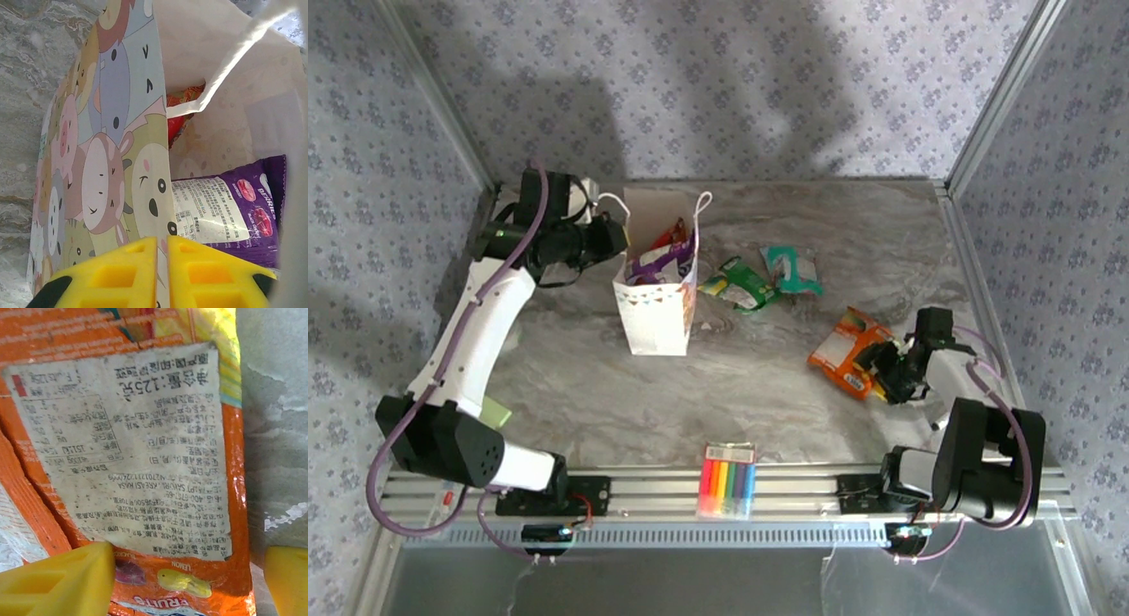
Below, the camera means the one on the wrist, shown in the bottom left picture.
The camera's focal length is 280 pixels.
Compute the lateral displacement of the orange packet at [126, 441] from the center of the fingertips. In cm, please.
1.7cm left
